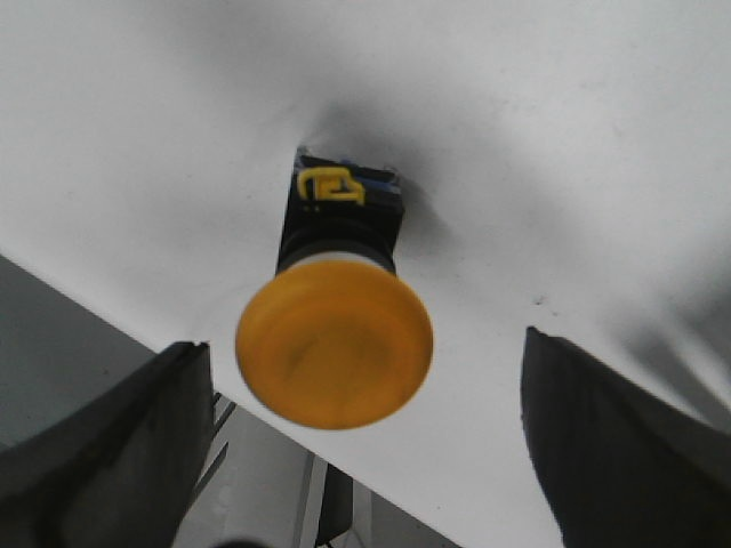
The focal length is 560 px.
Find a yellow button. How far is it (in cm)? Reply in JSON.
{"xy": [334, 337], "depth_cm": 10.5}
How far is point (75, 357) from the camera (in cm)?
109.6
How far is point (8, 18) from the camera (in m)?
0.148
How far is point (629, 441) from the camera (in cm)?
7.8
